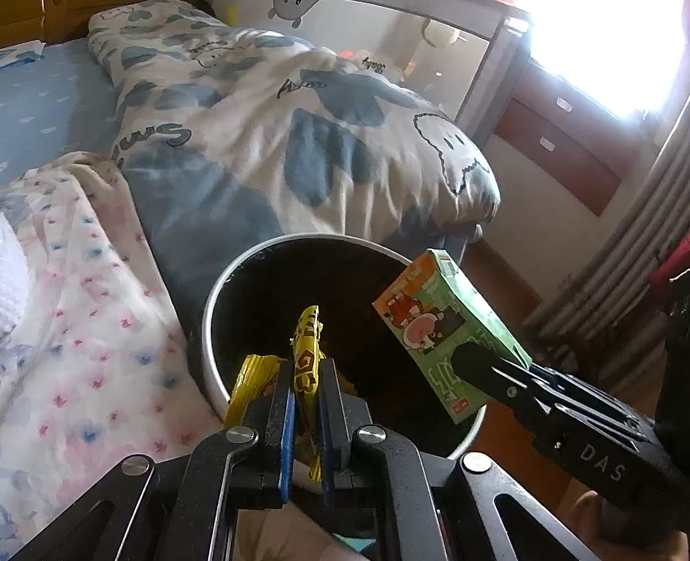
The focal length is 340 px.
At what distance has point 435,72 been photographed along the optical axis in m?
0.742

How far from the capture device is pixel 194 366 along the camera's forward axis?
0.186 meters

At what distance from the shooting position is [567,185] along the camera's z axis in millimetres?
1161

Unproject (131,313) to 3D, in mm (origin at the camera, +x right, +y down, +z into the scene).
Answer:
(-135, 21, 186)

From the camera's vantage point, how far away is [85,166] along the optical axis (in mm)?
272

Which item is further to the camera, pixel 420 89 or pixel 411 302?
pixel 420 89

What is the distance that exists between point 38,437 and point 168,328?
4.53 inches

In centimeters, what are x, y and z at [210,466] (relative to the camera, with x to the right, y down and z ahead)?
(-2.7, 3.9, 6.0)

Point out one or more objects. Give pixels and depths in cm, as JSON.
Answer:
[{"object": "blue-blotched white quilt", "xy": [297, 130], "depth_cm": 37.1}, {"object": "yellow wrapper", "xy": [306, 362], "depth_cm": 10.6}]

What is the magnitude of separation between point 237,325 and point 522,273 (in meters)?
1.537

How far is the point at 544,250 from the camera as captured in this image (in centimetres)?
134.1

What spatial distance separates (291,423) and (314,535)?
0.341 feet

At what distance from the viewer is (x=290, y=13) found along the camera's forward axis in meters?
1.016

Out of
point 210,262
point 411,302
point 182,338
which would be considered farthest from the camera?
point 210,262

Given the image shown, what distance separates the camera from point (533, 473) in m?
0.917

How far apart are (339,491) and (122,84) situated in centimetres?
82.5

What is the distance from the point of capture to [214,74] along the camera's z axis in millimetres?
534

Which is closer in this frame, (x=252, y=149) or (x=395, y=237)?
(x=252, y=149)
